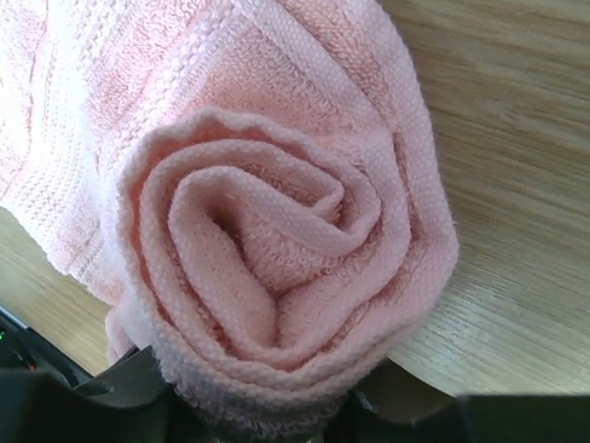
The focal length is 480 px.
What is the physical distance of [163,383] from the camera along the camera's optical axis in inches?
3.01

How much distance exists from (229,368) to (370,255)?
0.119 feet

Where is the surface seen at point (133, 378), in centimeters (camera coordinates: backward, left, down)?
(-7.8, 2.7, 2.6)

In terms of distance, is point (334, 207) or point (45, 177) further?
point (45, 177)

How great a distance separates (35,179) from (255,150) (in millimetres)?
139

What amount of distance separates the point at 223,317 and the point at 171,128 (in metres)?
0.042

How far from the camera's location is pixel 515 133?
0.103 m

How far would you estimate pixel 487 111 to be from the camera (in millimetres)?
104

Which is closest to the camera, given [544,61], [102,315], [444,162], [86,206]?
[544,61]

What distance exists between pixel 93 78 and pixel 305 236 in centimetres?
8.4

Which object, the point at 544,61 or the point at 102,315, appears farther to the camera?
the point at 102,315

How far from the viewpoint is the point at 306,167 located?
101mm

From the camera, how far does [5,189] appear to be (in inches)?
8.20

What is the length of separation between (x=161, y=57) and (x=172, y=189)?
0.151 feet

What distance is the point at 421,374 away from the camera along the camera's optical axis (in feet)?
0.534

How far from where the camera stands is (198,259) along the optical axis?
9.3 cm

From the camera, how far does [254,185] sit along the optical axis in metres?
0.097

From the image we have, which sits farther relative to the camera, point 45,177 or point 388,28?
point 45,177

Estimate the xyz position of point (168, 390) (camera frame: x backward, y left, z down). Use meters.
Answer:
(-0.073, 0.020, 0.027)

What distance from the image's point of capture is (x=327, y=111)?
11.0cm

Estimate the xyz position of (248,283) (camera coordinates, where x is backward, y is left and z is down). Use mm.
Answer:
(-97, 10, 13)

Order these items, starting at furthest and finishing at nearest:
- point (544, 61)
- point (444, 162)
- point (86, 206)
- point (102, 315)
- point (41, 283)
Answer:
point (41, 283) → point (102, 315) → point (86, 206) → point (444, 162) → point (544, 61)

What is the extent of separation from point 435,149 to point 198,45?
62mm
